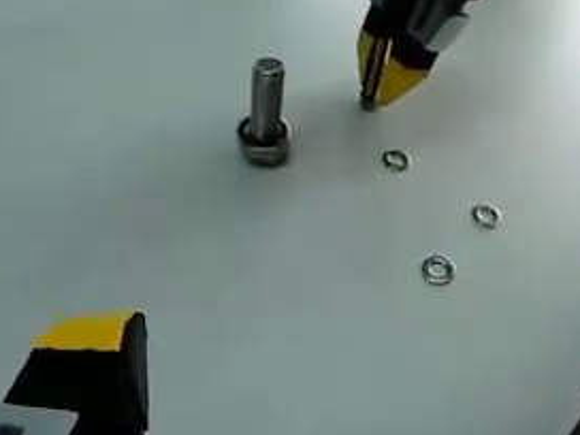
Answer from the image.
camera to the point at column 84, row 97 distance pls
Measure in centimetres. 31.9 centimetres
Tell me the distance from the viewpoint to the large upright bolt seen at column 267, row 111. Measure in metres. 0.265 metres
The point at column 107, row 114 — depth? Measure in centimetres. 30.8 centimetres
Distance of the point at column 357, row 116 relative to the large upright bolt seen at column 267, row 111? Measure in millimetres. 92 millimetres
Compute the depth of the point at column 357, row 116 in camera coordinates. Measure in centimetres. 33.0 centimetres
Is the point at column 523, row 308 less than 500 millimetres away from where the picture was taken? yes
